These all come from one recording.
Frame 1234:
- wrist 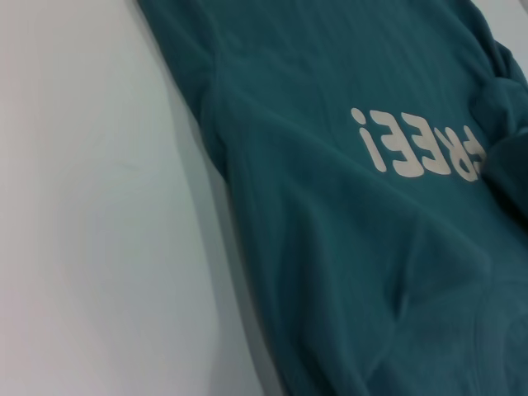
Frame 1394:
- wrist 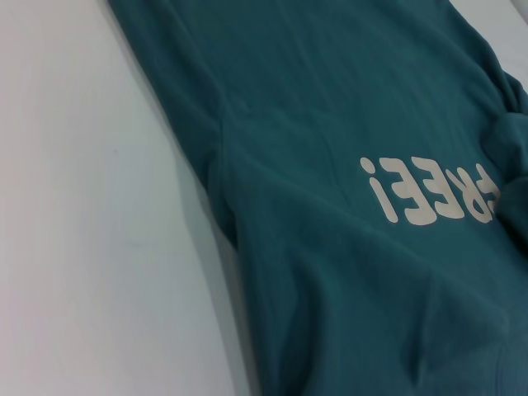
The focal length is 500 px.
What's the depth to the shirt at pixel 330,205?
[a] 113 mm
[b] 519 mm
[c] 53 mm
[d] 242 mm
d
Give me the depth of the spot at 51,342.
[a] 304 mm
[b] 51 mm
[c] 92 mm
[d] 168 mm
d
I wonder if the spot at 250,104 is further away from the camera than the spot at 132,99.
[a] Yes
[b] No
a
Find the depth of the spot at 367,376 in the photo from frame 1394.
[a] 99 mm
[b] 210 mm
b
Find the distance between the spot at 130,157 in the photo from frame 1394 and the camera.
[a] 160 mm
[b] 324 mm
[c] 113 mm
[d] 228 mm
d
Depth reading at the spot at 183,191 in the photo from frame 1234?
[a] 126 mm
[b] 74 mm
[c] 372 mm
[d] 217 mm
d
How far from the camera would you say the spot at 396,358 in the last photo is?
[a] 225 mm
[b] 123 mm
a
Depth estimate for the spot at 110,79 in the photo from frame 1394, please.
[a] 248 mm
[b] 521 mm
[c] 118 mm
a
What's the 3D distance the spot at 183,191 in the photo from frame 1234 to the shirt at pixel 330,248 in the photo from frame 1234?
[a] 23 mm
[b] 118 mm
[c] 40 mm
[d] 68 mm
d
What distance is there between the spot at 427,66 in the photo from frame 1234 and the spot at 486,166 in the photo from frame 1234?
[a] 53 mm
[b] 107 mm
b
